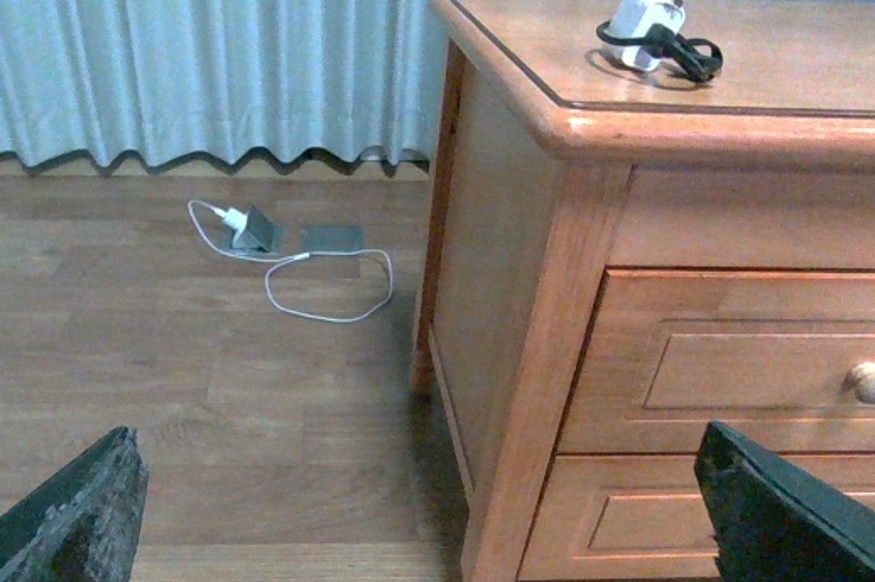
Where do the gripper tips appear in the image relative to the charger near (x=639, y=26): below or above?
below

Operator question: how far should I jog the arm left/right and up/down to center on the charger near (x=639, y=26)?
156 mm to the right / 25 mm up

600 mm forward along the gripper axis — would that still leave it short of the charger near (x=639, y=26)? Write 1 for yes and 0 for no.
0

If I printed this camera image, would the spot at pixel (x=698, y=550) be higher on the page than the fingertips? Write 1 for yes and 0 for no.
0

